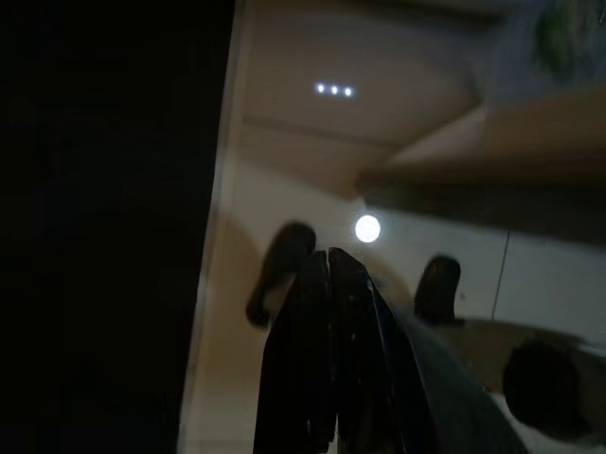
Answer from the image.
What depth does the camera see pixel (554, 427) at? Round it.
about 34cm
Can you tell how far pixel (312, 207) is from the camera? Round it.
about 68cm
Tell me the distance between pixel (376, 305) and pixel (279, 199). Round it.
about 59cm
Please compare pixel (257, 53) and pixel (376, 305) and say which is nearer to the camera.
pixel (376, 305)
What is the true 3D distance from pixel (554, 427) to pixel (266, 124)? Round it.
about 55cm
